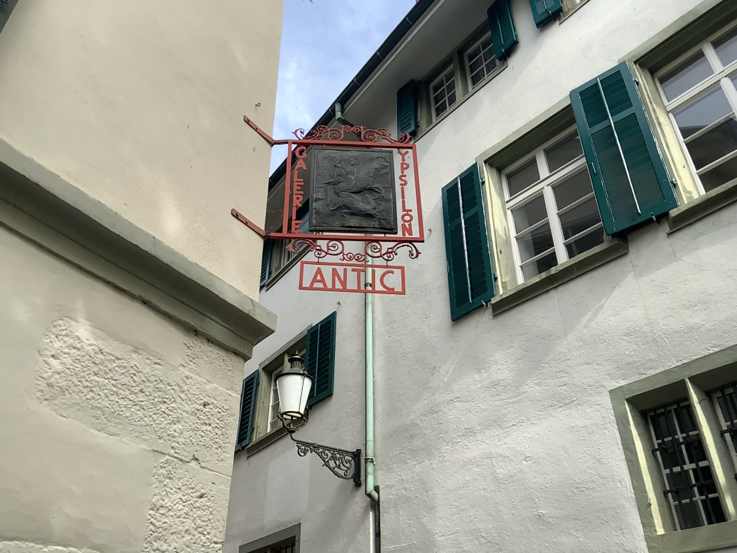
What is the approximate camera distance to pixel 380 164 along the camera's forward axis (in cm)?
289

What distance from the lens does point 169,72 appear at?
97.8 inches

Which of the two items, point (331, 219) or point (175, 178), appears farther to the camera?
point (331, 219)

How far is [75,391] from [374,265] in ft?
4.30

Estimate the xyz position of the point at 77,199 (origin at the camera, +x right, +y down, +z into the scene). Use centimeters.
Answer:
(-84, -23, 180)

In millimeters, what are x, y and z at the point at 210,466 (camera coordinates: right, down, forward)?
(-502, 624, 2020)

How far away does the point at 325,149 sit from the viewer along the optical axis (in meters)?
2.94

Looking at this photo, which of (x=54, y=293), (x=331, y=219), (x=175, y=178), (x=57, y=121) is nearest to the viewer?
(x=54, y=293)

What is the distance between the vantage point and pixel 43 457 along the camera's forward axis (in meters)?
1.55

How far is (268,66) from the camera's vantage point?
3150 millimetres

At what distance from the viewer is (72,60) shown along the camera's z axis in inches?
81.2

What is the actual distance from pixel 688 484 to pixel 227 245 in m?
3.79

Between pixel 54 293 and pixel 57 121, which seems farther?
pixel 57 121

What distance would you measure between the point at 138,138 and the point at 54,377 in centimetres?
95

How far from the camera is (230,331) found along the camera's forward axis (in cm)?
228

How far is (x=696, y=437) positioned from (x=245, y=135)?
377 centimetres

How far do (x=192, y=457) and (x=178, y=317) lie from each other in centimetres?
47

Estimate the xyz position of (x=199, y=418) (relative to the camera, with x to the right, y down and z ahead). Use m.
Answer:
(-0.54, 0.47, 2.04)

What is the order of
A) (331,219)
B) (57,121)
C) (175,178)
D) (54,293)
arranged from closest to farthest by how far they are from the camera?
(54,293)
(57,121)
(175,178)
(331,219)

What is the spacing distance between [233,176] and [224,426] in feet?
3.55

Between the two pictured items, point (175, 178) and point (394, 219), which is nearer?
point (175, 178)

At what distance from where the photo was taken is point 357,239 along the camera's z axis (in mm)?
2660

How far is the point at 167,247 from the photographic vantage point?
6.74 ft
